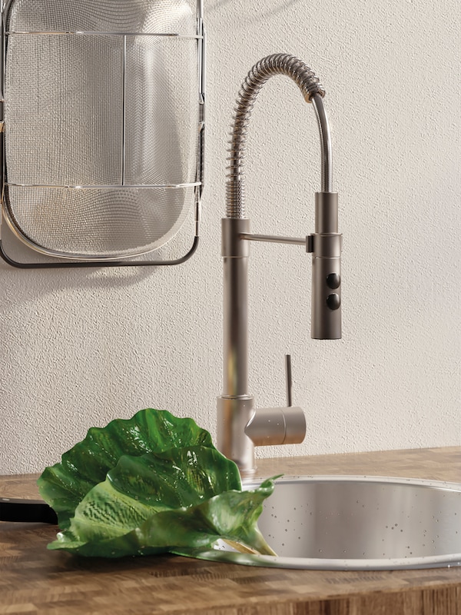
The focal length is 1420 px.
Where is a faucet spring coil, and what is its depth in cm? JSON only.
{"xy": [246, 111], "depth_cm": 164.0}
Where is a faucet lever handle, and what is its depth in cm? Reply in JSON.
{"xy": [288, 380], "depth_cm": 168.4}
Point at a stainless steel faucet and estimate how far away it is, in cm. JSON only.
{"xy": [236, 269], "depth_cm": 165.3}
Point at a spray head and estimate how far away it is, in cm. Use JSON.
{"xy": [326, 269], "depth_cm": 154.6}
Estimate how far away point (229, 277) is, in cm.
165.5
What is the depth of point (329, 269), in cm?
154.6
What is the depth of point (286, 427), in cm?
163.9
